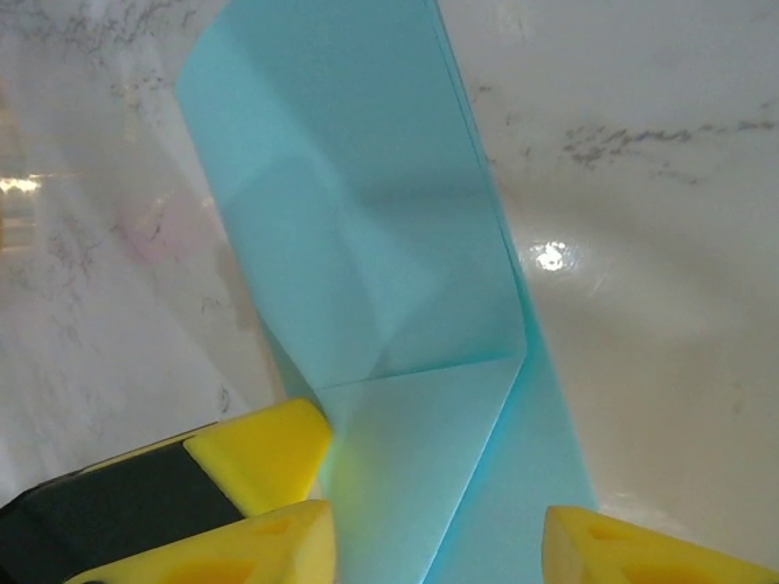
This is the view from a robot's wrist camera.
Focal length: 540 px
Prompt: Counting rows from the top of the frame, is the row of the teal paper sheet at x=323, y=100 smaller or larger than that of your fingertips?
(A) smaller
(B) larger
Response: (A)

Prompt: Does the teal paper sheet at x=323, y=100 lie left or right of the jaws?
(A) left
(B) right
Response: (A)

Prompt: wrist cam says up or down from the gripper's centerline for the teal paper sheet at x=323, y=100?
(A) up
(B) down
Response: (A)

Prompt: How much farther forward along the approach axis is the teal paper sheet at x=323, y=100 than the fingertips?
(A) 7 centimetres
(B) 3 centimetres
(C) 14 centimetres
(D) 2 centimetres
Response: (A)

